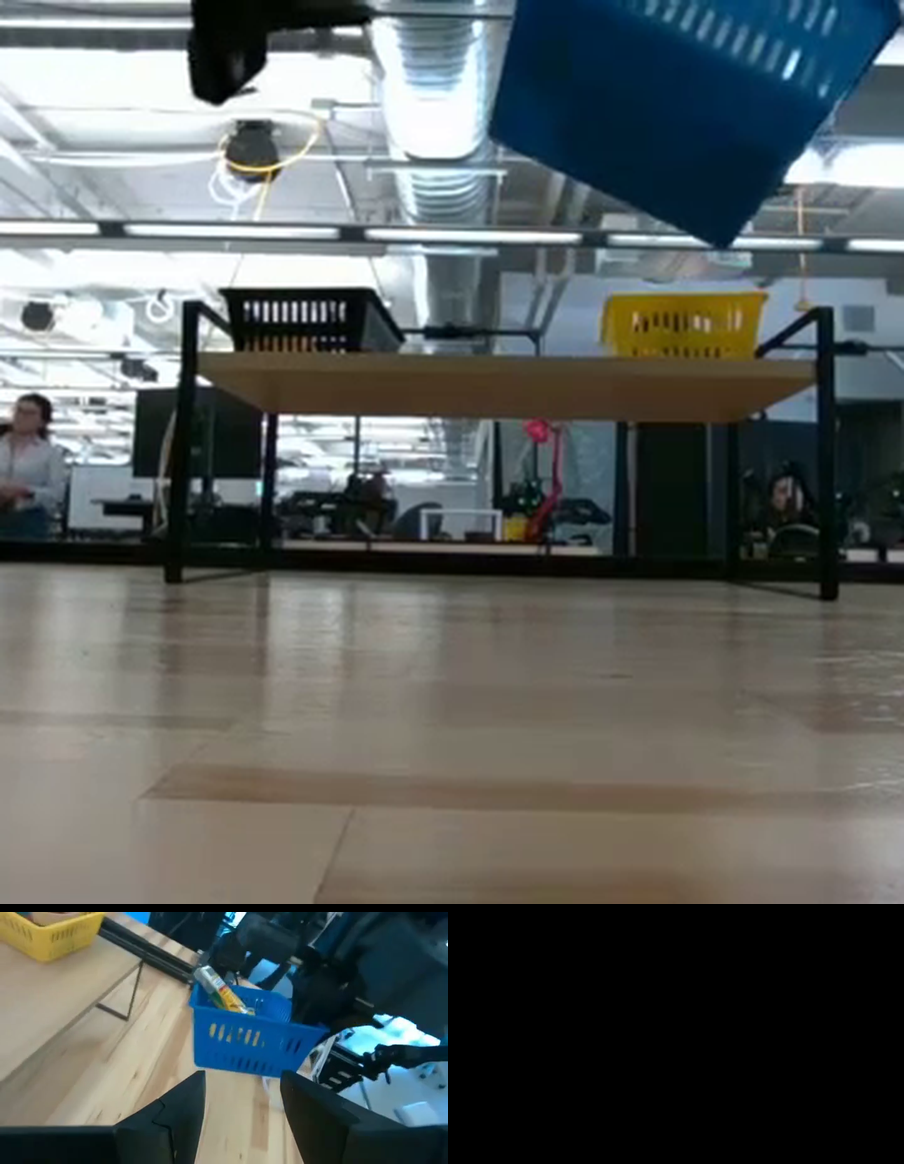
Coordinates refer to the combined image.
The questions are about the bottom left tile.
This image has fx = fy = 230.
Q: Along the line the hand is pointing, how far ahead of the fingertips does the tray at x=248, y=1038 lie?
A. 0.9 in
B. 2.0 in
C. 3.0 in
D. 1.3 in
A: C
